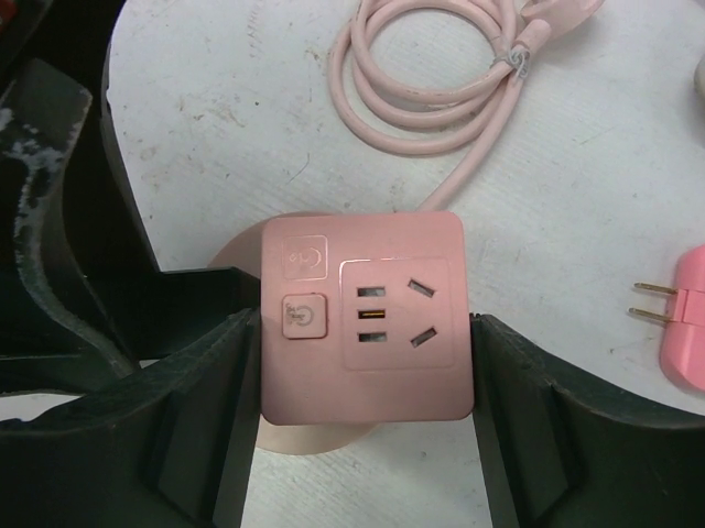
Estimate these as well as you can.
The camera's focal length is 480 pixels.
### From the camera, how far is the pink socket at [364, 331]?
13.3 centimeters or so.

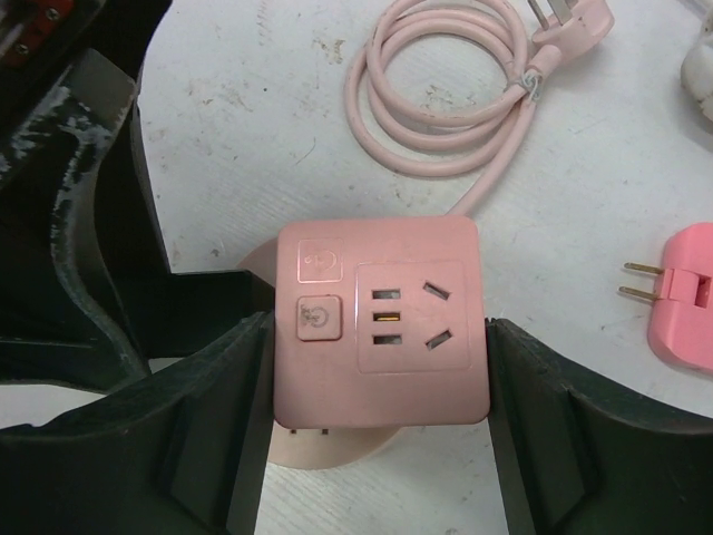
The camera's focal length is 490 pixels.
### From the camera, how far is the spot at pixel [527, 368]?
10.0 centimeters or so.

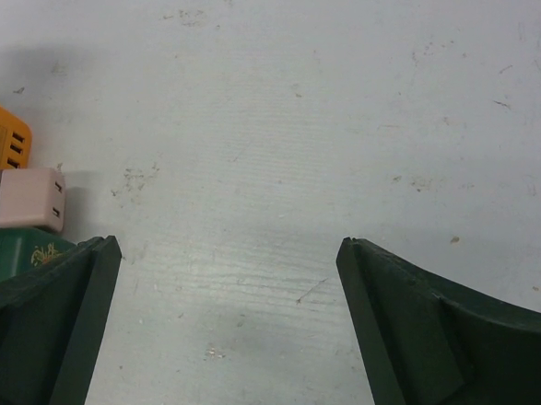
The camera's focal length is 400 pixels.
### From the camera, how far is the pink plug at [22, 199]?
23.6 centimeters or so.

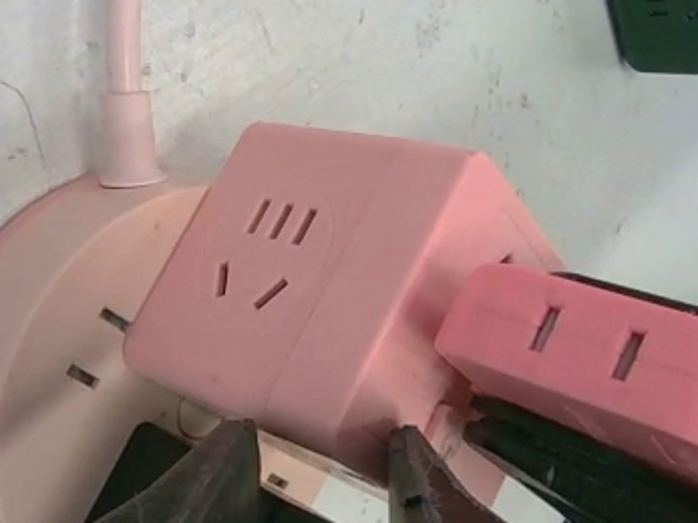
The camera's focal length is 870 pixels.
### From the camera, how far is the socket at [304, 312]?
14.9 centimeters or so.

